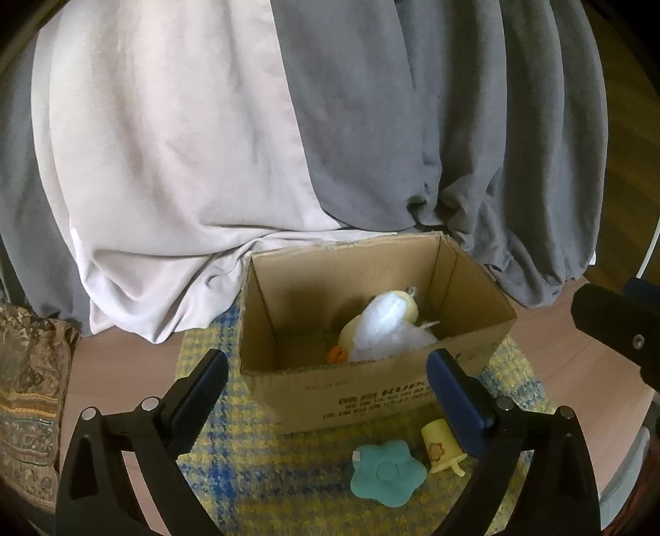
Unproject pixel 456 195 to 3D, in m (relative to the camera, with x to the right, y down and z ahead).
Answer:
(0.219, -0.142, 0.372)

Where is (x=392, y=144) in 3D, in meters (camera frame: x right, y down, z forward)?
(0.096, -0.196, 0.322)

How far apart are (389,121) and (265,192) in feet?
0.679

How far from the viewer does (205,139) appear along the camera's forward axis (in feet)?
0.871

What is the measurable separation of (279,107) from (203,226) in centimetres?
22.5

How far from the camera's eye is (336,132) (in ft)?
1.096

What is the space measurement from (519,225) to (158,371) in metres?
0.725

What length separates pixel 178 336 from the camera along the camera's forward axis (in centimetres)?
37.5

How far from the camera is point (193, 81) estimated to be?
0.208 meters

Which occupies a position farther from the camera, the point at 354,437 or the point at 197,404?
the point at 354,437

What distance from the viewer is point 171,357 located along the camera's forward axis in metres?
0.342

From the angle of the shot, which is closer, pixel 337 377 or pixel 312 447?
pixel 337 377

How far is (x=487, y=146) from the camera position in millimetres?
286

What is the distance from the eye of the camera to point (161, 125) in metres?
0.244

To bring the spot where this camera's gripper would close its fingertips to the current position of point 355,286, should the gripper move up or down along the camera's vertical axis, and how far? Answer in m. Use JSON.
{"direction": "up", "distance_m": 0.026}

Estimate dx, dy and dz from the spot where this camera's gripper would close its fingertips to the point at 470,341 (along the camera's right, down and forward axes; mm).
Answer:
(114, 14, 41)

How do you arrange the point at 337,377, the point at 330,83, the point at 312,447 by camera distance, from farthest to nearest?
the point at 330,83
the point at 312,447
the point at 337,377

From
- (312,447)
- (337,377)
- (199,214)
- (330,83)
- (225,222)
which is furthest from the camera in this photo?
(225,222)

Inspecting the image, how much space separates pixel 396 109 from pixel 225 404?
1.491 feet

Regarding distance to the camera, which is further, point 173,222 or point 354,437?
point 173,222

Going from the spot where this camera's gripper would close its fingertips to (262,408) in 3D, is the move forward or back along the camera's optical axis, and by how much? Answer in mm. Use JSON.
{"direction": "forward", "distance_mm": 60}

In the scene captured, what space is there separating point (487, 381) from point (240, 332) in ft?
1.044

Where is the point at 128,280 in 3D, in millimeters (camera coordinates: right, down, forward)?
(-305, 1, 303)

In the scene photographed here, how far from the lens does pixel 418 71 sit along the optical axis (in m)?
0.256

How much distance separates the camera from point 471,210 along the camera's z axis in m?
0.370

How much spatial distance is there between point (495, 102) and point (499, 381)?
405mm

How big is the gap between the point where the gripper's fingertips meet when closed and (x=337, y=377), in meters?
0.048
